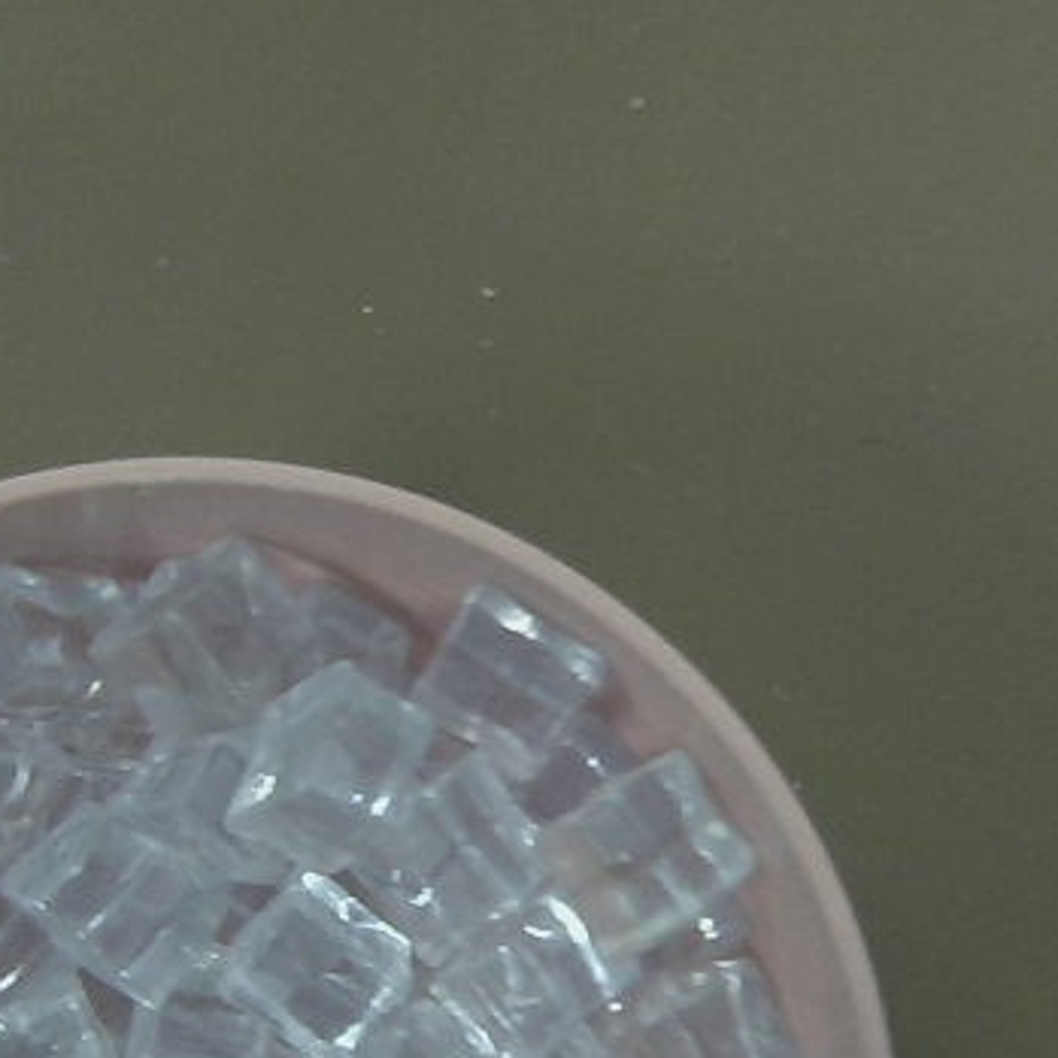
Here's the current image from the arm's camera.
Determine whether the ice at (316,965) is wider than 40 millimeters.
No.

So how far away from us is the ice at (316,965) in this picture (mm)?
225 millimeters from the camera.

